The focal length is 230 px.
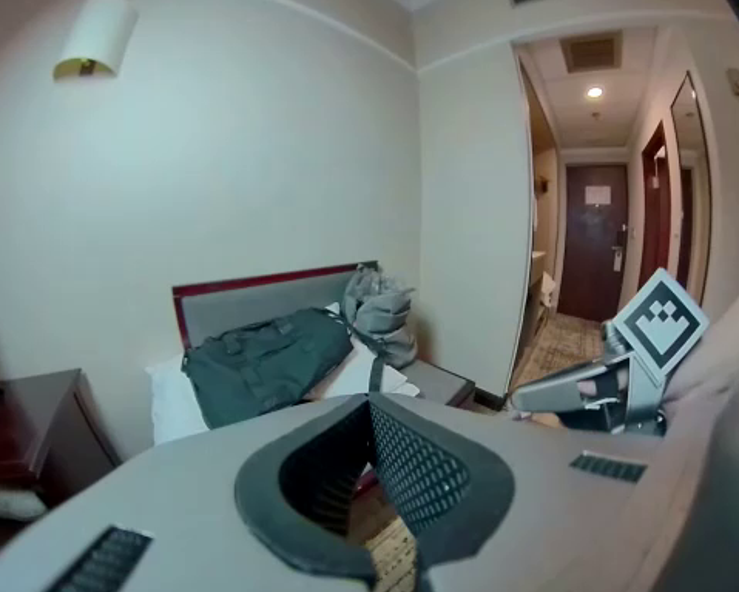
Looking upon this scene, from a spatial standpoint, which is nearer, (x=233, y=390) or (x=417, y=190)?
(x=233, y=390)

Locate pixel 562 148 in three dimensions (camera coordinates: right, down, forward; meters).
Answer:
(2.451, -1.796, 2.145)

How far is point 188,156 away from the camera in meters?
0.558

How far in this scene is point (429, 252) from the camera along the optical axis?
57.53 inches

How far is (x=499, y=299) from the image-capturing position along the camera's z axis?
3.965 feet

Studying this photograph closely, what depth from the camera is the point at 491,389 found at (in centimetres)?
133.2

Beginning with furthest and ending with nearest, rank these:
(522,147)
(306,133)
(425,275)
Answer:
(425,275) > (522,147) > (306,133)

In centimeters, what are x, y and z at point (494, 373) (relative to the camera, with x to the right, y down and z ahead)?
(75.0, 47.6, 130.1)

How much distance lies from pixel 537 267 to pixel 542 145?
1.667 meters

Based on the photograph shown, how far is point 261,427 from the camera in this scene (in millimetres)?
80

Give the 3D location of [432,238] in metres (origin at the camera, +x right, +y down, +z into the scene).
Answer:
(0.401, -0.363, 1.426)

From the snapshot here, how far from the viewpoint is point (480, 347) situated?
1.340 m

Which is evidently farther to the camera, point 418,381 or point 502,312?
point 502,312

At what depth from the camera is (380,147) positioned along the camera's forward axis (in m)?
1.091

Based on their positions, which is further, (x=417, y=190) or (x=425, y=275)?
(x=425, y=275)

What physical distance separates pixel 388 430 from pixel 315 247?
93.9 cm

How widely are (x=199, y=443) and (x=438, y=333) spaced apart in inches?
62.35

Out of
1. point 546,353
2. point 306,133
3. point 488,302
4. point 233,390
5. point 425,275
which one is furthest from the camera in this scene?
point 546,353

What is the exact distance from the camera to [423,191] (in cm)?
139.3

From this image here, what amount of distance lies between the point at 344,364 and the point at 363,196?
0.786 m

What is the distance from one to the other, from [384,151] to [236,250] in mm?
908

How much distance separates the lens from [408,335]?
3.223ft

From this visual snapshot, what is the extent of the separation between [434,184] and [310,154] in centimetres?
81.1
